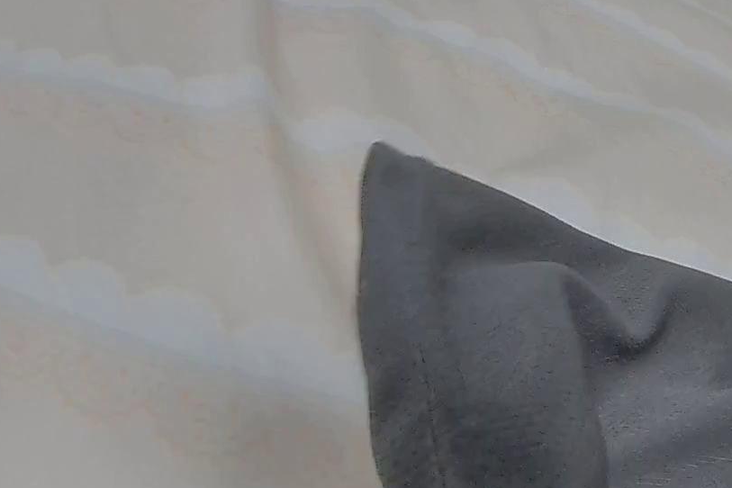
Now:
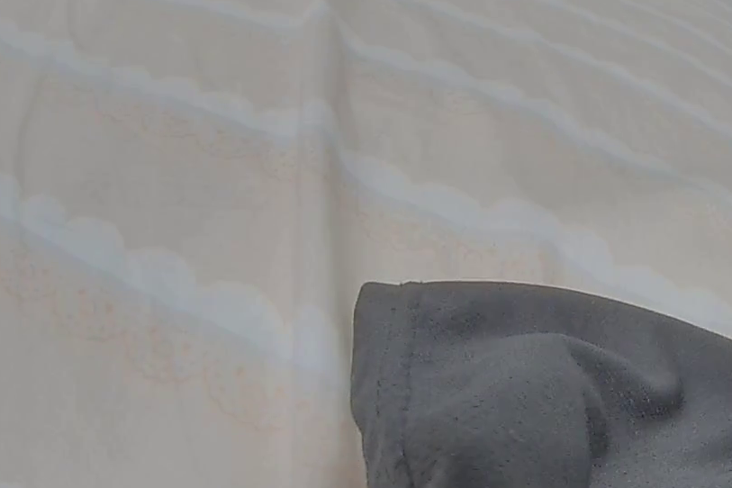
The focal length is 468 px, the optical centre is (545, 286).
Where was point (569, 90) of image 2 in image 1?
[526, 25]
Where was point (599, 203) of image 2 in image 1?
[567, 150]
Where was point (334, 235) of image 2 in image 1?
[274, 216]
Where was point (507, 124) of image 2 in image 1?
[460, 68]
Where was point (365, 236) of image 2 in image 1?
[309, 213]
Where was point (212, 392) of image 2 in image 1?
[159, 417]
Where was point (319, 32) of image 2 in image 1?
out of view
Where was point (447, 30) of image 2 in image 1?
out of view
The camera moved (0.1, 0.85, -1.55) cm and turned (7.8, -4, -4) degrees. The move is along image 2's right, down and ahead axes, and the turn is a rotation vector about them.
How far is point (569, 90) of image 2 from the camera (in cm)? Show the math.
Same point in image 1: (526, 25)
Lens distortion: too large to triangulate
Depth by eye ~ 23.9 cm
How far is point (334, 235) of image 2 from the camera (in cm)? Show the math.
Same point in image 1: (274, 216)
Lens distortion: too large to triangulate
Depth by eye ~ 14.3 cm
